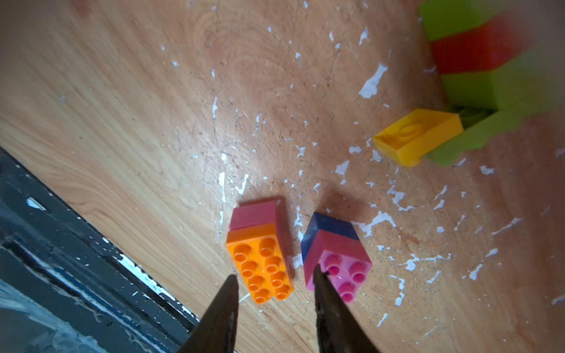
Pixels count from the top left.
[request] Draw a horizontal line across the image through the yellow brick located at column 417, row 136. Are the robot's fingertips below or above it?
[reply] Below.
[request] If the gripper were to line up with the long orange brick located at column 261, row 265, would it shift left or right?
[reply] Left.
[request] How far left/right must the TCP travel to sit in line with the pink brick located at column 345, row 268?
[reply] Right: 4.0 cm.
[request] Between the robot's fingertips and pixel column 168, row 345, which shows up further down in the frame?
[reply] Pixel column 168, row 345.
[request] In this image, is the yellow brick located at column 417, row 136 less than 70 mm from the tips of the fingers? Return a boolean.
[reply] False
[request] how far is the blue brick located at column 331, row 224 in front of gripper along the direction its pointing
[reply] 5.0 cm.
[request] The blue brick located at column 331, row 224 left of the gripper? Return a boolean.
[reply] False
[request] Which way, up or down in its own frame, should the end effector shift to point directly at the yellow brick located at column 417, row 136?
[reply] Up.
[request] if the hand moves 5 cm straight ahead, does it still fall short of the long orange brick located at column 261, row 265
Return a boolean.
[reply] False
